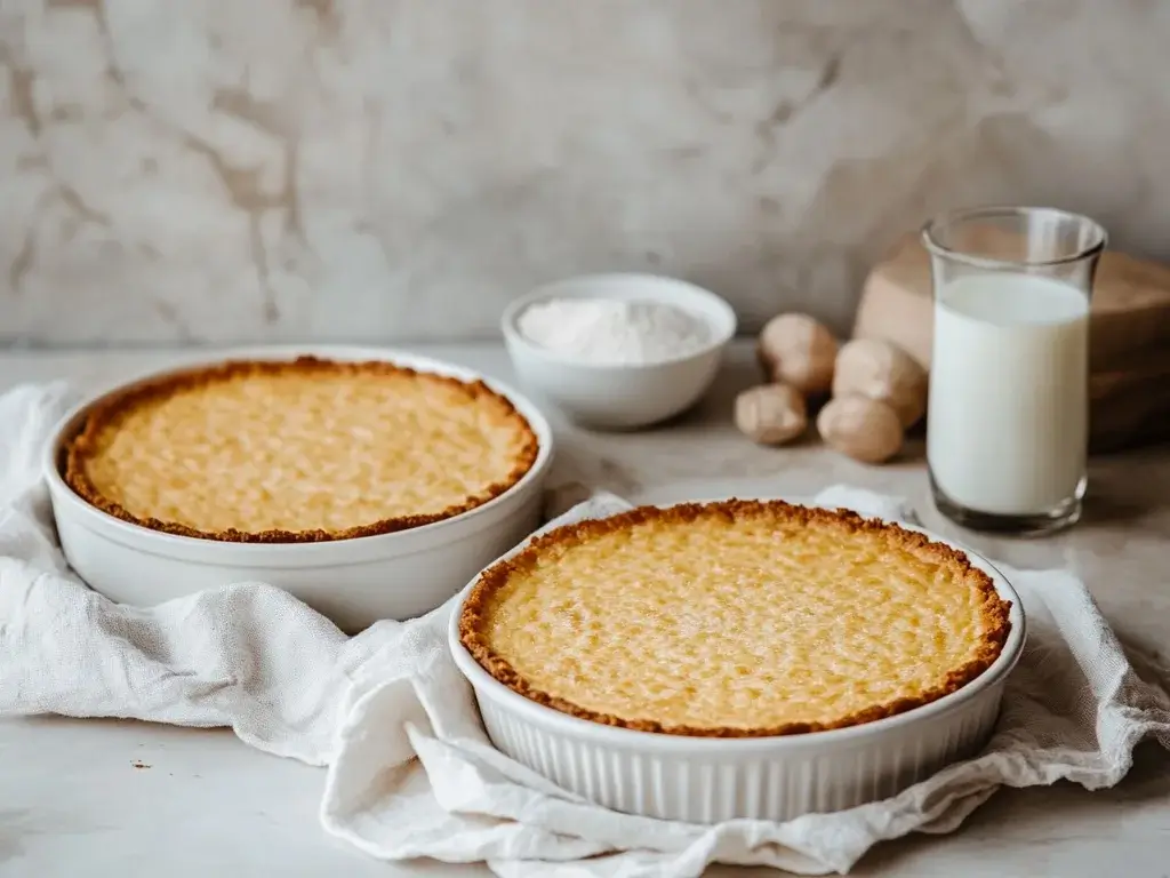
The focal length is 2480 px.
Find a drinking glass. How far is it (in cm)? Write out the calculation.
Position in the image: (1011, 364)
Edge pixels: (1007, 531), (1014, 207)
Size in the image = √((1014 - 1007)² + (531 - 207)²) = 324 px
Real size ≈ 16.0 cm
Distance = focal length × real size / size in the image = 2480 × 16.0 / 324 = 122.5 cm
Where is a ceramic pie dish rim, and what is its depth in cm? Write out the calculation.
Position in the image: (746, 741)
Edge pixels: (480, 694), (1018, 656)
Size in the image = √((1018 - 480)² + (694 - 656)²) = 539 px
Real size ≈ 21.9 cm
Distance = focal length × real size / size in the image = 2480 × 21.9 / 539 = 100.8 cm
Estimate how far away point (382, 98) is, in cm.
143.6
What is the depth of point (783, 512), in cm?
117.9
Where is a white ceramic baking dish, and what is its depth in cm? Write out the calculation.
Position in the image: (752, 759)
Edge pixels: (499, 749), (986, 735)
Size in the image = √((986 - 499)² + (749 - 735)²) = 487 px
Real size ≈ 19.8 cm
Distance = focal length × real size / size in the image = 2480 × 19.8 / 487 = 100.8 cm
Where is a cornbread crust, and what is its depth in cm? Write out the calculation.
Position in the image: (730, 509)
Edge pixels: (464, 607), (1007, 613)
Size in the image = √((1007 - 464)² + (613 - 607)²) = 543 px
Real size ≈ 24.1 cm
Distance = focal length × real size / size in the image = 2480 × 24.1 / 543 = 110.1 cm
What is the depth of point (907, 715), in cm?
100.3
